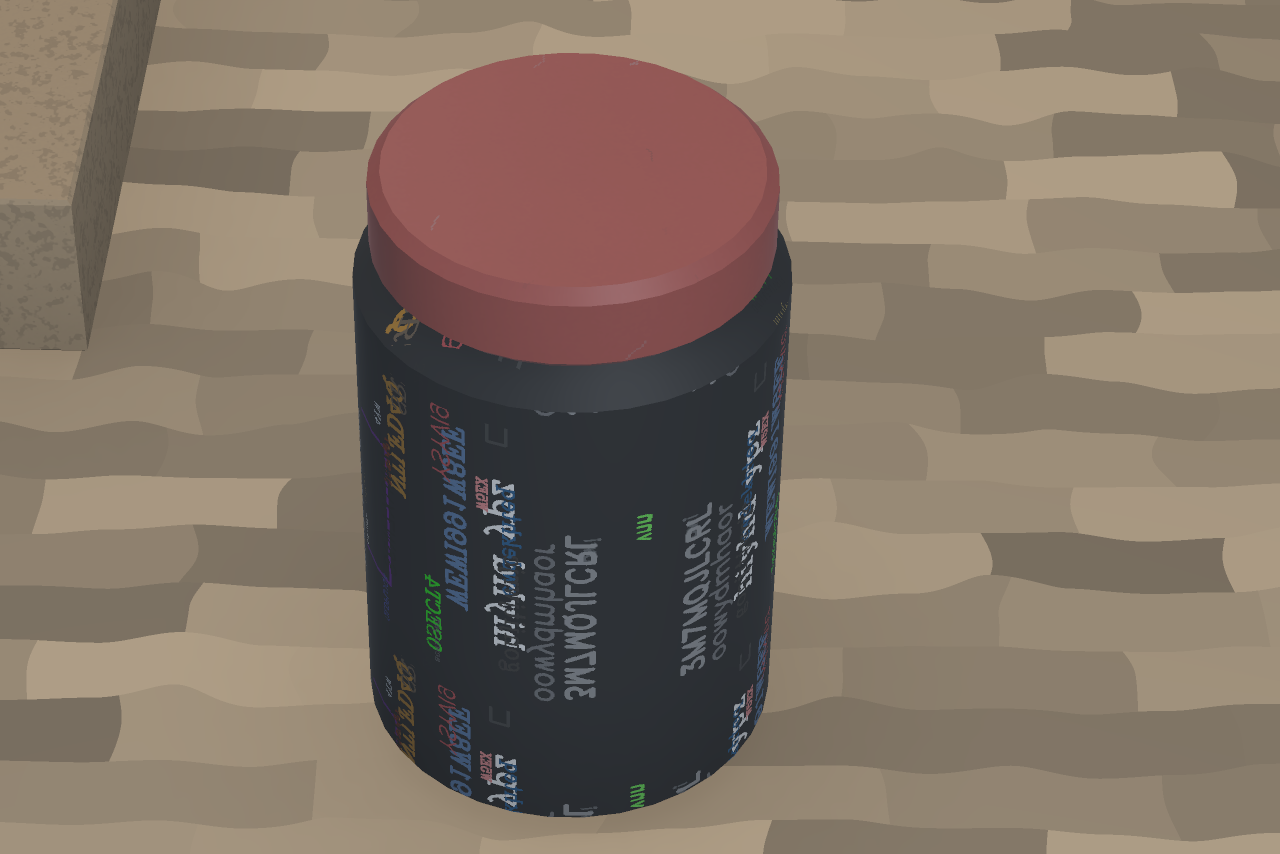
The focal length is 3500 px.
What is the distance between the camera and the jar @ x=571, y=430? (in metres)
0.518m
I'd like the distance from the camera to the surface at x=650, y=50. (in metres)
0.749m
what's the real distance the jar @ x=571, y=430 to the surface at x=789, y=218
(in metres)
0.196m
Say whether the surface at x=1151, y=480 is located less than 0.82m from the camera that shot this. Return a boolean.
true
